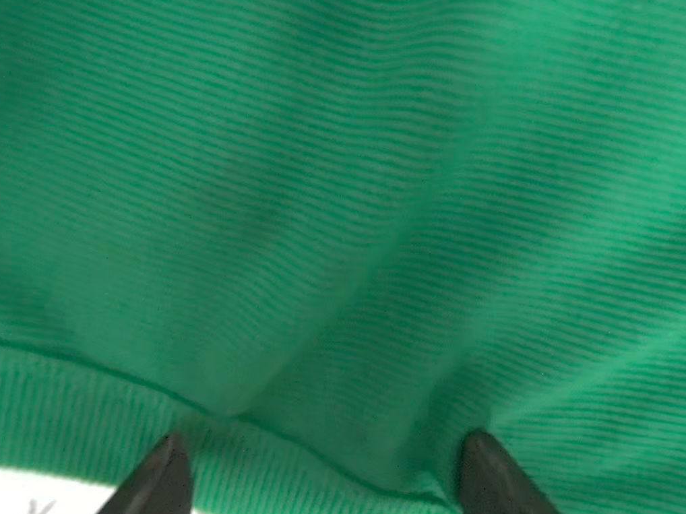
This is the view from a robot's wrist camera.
(1) The distance from the gripper fingertips to the green cloth seen at (x=324, y=133) is what?
Solution: approx. 2.5 inches
